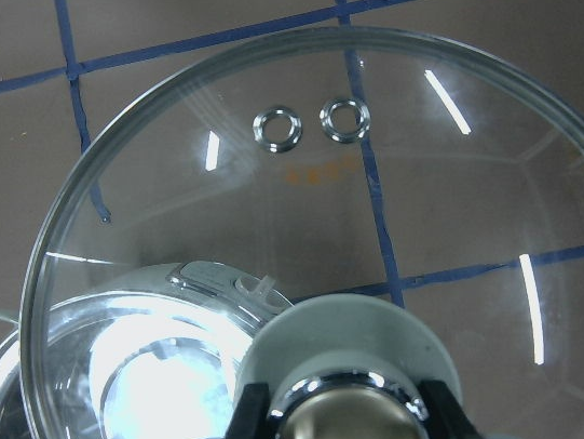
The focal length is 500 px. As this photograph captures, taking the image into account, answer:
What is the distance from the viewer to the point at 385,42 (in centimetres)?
21.3

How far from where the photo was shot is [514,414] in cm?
41.3

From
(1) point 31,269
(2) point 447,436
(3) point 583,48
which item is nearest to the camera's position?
(2) point 447,436

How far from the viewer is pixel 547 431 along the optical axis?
411 mm

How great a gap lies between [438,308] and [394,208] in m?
0.093

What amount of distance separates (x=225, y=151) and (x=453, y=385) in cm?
32.2

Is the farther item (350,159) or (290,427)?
(350,159)

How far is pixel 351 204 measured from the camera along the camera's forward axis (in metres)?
0.423

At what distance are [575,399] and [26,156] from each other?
0.519m

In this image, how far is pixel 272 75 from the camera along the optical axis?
1.402ft

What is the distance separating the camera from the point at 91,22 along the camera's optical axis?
44.3cm

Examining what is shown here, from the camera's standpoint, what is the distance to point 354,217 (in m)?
0.423

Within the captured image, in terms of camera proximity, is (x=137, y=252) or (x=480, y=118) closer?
(x=480, y=118)

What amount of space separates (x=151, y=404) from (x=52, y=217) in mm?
200

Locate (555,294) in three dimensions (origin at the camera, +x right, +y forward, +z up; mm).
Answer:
(220, 408, -63)

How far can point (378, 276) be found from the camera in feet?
1.386

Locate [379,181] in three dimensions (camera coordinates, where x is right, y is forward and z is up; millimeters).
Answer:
(74, 421, 32)

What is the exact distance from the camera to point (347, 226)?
16.70 inches

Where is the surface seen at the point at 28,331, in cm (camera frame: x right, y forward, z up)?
(-11.4, 21.9, -4.8)

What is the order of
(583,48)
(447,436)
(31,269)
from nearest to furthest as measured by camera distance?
(447,436) < (31,269) < (583,48)

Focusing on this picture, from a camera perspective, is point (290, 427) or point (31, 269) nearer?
point (290, 427)

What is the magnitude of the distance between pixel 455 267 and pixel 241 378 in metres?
0.302

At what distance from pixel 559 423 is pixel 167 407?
1.053 ft
